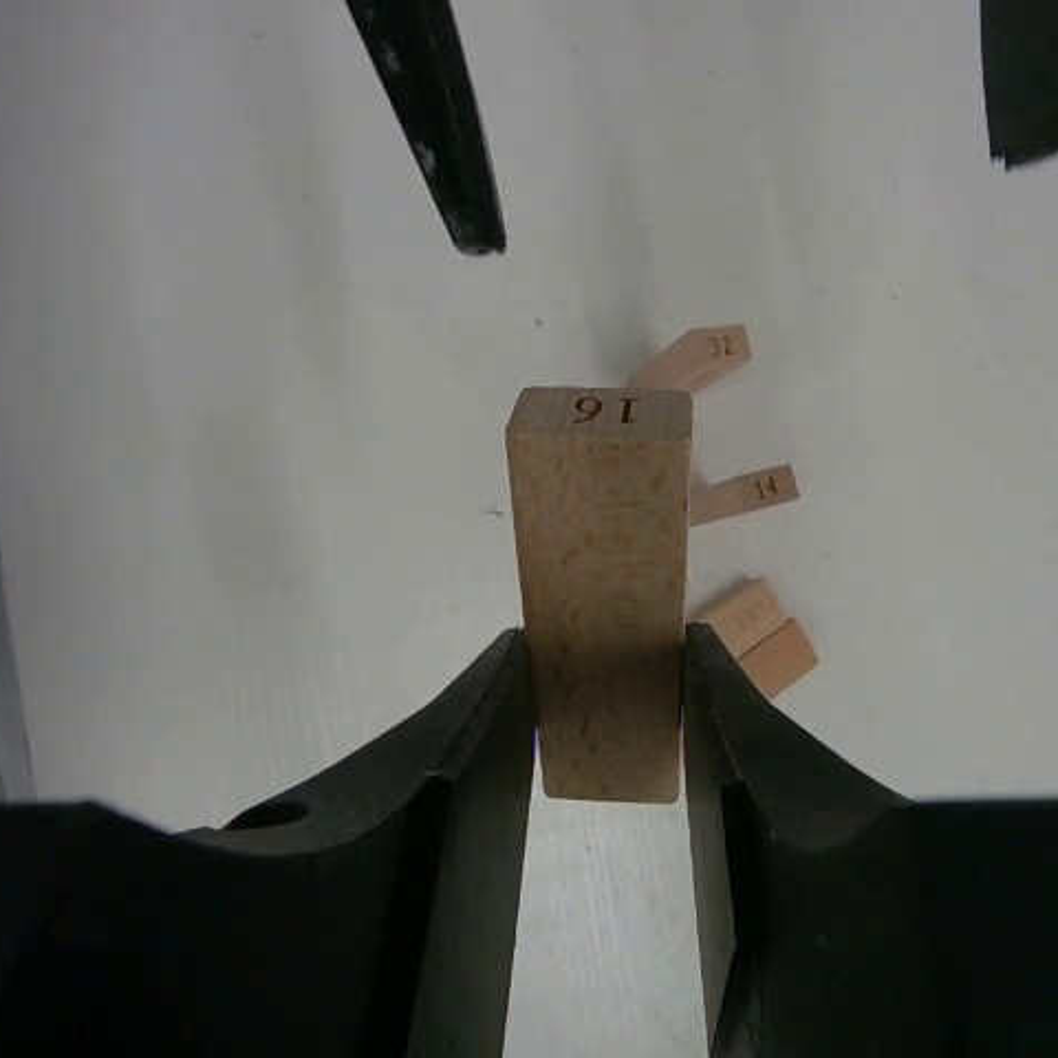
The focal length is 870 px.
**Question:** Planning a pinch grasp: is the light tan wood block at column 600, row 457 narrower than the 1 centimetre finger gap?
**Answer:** No.

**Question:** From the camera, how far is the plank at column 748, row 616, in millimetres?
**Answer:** 394

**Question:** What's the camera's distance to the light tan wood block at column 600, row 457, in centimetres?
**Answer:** 11.7

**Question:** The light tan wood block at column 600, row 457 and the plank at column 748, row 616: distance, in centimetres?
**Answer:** 28.6

